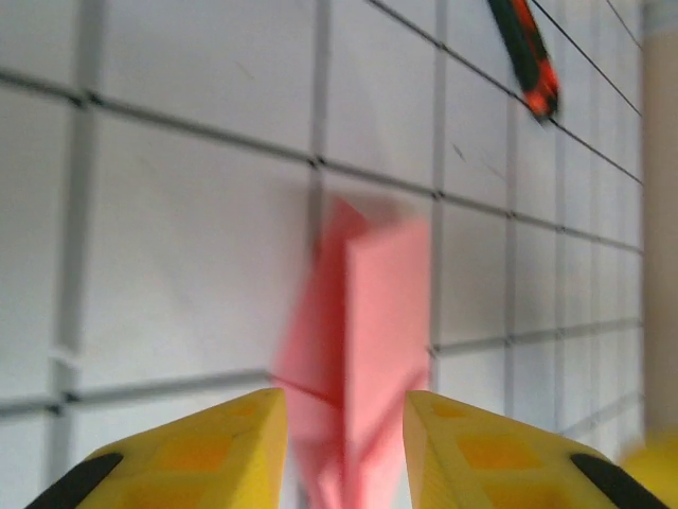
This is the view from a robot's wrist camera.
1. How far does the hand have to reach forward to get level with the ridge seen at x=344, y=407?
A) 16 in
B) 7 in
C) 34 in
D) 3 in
D
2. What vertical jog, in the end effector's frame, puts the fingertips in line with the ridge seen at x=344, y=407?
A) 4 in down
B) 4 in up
A
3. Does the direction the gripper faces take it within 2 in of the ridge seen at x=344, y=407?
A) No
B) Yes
A
